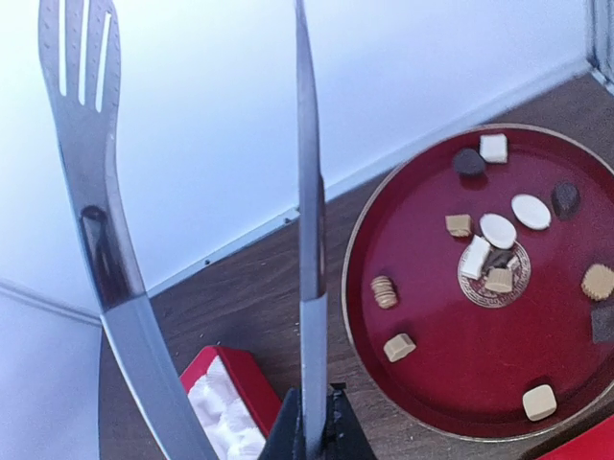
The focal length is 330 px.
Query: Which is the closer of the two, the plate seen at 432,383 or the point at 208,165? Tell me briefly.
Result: Pretty sure it's the plate seen at 432,383.
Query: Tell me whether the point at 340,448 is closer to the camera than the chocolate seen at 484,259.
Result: Yes.
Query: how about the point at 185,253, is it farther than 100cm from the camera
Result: No.
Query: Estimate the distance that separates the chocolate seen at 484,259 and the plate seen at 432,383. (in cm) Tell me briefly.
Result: Estimated: 12cm.
